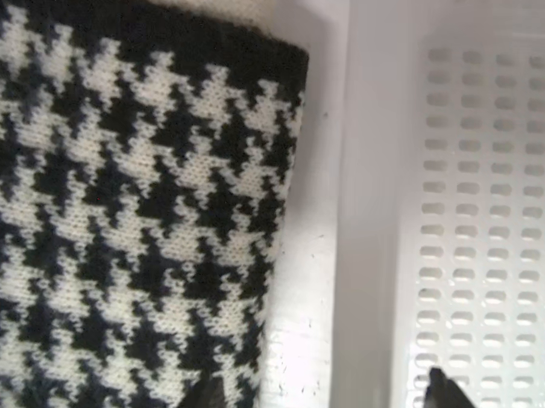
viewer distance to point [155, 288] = 15 centimetres.
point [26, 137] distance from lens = 15 centimetres.
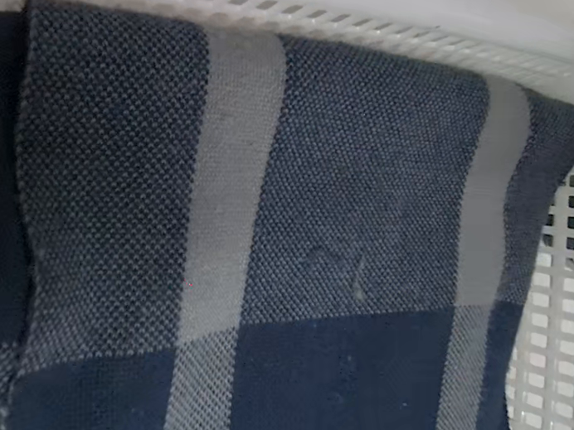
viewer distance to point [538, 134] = 28 centimetres.
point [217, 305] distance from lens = 19 centimetres.
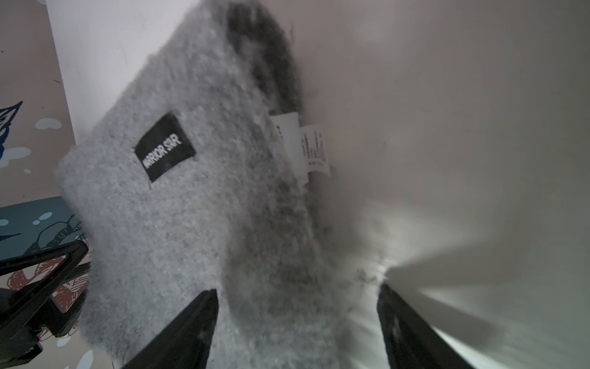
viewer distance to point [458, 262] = 8 centimetres.
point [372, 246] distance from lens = 10 centimetres.
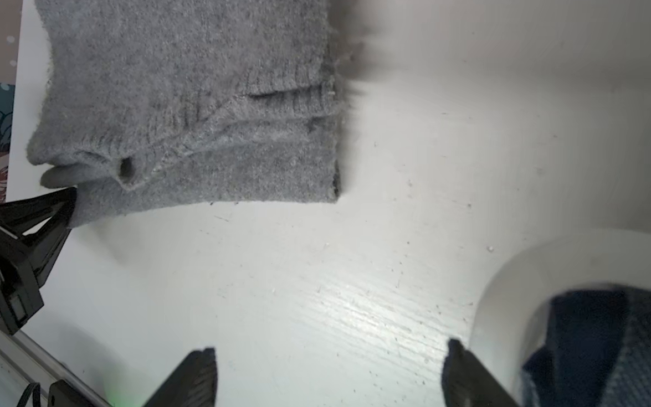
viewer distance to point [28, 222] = 29 centimetres.
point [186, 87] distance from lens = 24 centimetres.
